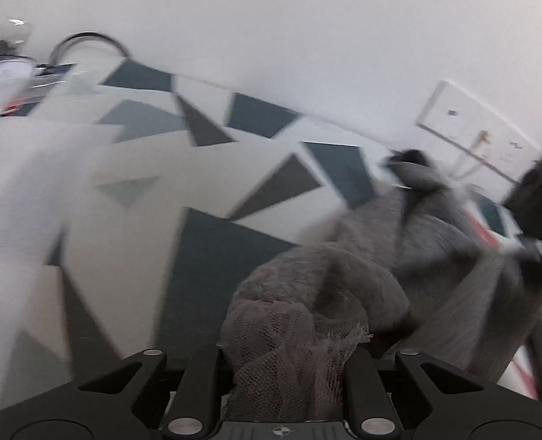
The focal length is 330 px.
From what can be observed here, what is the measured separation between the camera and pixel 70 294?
18.6 centimetres

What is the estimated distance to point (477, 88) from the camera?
1.461ft

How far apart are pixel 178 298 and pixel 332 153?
11.75 inches

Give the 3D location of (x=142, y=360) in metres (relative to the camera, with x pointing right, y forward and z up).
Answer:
(-0.037, 0.083, -0.039)

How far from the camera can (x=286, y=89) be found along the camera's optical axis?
48.0cm

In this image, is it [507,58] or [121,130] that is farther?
[507,58]

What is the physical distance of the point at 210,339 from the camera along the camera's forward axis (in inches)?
7.96

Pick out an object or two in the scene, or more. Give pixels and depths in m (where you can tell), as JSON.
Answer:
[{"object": "white wall", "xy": [279, 26], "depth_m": 0.414}, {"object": "grey knitted garment", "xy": [434, 242]}]

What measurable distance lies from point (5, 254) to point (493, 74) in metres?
0.671

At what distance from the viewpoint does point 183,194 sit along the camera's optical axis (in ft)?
0.941

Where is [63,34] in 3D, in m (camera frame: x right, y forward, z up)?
(-0.330, 0.389, 0.306)

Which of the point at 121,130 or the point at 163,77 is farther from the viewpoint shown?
the point at 163,77

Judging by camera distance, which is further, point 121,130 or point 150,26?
point 150,26

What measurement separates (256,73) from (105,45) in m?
0.243

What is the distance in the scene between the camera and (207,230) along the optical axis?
10.53 inches

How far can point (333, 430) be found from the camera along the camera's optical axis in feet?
0.184

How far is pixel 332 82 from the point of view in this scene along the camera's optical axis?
1.536ft

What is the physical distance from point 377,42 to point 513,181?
417 mm
